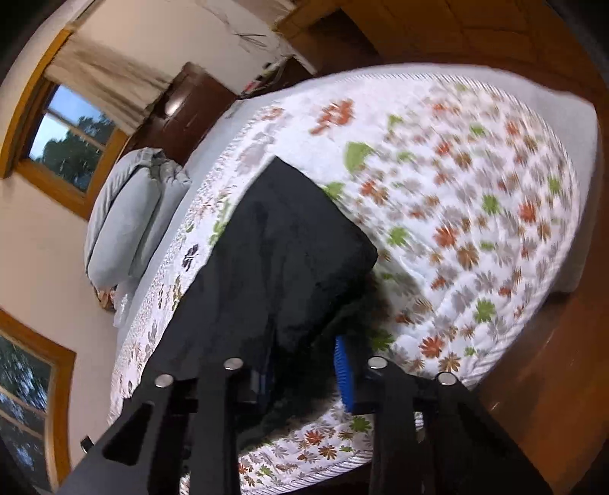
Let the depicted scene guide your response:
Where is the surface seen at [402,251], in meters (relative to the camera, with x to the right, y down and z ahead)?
(0.056, -0.004, 0.128)

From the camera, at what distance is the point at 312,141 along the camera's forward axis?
0.231 meters

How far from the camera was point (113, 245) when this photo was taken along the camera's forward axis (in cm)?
82.0

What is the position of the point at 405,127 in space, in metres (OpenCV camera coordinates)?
(0.080, -0.103, 0.151)

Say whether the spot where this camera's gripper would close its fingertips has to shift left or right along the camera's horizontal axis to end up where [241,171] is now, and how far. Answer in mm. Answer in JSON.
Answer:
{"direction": "left", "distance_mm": 99}

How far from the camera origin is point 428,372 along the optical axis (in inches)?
3.76

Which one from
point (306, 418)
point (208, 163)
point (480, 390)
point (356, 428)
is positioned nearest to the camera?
point (480, 390)

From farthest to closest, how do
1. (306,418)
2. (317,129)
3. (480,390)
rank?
1. (317,129)
2. (306,418)
3. (480,390)

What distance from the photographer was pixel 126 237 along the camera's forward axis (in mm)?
845

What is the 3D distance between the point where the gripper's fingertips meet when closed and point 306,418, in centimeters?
7.0

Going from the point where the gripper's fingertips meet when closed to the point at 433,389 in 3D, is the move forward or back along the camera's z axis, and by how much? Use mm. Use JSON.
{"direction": "back", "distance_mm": 67}

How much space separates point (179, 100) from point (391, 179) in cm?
190.8

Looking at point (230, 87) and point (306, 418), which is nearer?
point (306, 418)

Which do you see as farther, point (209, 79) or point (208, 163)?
point (209, 79)

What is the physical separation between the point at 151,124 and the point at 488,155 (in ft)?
6.619

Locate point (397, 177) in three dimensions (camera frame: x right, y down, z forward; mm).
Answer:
(64, -55, 144)

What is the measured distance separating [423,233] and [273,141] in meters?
0.266

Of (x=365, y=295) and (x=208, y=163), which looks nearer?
(x=365, y=295)

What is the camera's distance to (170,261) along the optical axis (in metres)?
0.499

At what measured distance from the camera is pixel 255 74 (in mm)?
1446

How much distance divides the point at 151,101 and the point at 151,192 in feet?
3.593

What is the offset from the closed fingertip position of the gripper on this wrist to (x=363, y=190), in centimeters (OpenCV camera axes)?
(4.1, -8.6, 3.0)

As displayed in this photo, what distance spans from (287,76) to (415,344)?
179.6 centimetres

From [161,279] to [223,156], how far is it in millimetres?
343

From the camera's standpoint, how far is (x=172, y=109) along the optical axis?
131.2 centimetres

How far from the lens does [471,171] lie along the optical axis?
0.110m

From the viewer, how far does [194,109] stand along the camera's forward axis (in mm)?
1370
